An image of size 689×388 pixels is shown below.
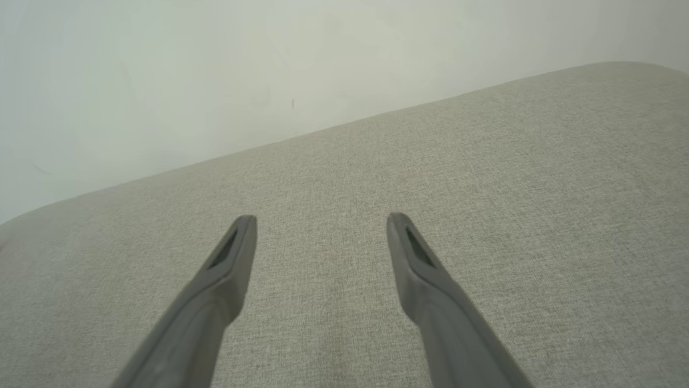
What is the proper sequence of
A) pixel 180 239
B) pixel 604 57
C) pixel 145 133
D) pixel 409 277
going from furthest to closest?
1. pixel 145 133
2. pixel 604 57
3. pixel 180 239
4. pixel 409 277

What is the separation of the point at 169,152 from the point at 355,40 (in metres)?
0.424

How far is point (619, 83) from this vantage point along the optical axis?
354 mm

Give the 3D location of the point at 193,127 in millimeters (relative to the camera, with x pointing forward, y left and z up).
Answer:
(628, 292, 129)

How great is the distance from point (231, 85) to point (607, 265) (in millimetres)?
584

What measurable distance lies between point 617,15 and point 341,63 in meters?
0.432

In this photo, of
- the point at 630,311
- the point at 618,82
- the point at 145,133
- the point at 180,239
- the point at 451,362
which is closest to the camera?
the point at 451,362

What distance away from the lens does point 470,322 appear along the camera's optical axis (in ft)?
0.225

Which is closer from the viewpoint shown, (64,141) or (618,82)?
(618,82)

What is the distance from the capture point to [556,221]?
0.212m

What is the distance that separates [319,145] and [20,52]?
0.611 meters

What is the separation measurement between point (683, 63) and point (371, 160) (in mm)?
603

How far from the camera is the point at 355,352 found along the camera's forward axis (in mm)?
176

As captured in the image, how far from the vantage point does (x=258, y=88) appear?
588mm

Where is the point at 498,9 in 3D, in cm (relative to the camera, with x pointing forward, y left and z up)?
(51.4, -23.5, 28.2)

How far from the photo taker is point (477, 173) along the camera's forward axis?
26.9 centimetres

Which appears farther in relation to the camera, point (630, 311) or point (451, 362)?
point (630, 311)

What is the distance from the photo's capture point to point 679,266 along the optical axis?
17.0 centimetres

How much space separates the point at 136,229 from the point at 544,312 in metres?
0.368

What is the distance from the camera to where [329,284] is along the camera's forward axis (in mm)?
213

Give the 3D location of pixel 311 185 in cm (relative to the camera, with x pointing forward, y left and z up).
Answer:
(31.5, 3.2, 0.8)

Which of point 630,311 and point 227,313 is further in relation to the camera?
point 630,311

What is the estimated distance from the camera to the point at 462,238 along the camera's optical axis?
0.716 feet
